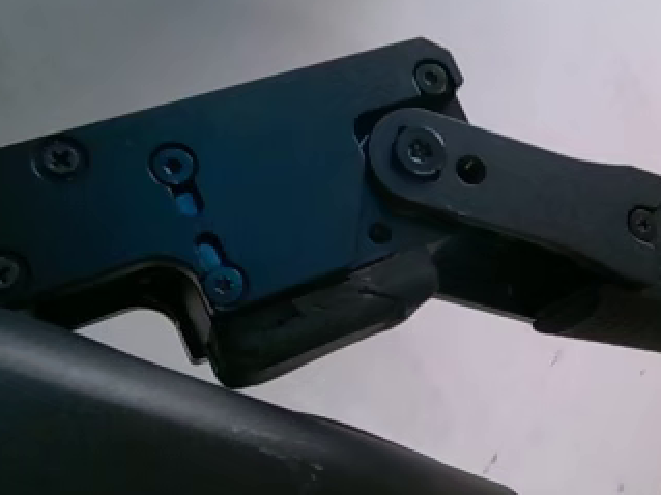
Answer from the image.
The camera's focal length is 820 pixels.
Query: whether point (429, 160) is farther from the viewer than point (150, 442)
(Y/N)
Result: Y
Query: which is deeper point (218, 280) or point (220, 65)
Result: point (220, 65)
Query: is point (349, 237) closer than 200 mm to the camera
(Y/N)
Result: Y
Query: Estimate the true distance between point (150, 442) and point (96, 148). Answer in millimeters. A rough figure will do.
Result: 30 mm
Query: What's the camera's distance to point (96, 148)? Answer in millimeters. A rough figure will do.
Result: 79 mm
